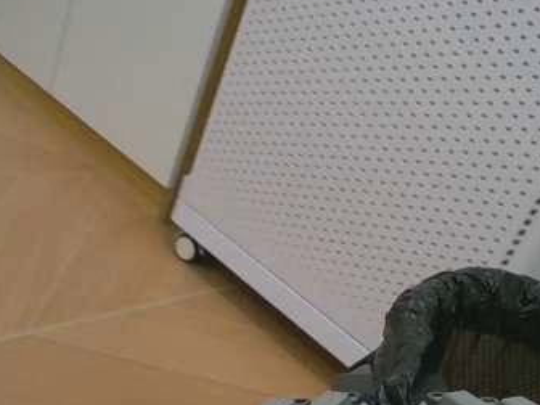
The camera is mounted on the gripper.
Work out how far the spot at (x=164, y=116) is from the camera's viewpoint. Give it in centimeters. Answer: 113.7 centimeters
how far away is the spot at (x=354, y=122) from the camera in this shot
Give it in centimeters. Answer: 84.4 centimeters
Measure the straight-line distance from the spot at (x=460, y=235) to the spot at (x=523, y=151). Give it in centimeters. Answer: 12.6 centimeters
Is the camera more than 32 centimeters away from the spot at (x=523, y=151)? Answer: yes
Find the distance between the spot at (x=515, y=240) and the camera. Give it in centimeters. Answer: 70.5 centimeters
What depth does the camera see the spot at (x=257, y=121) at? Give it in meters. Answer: 0.960 meters
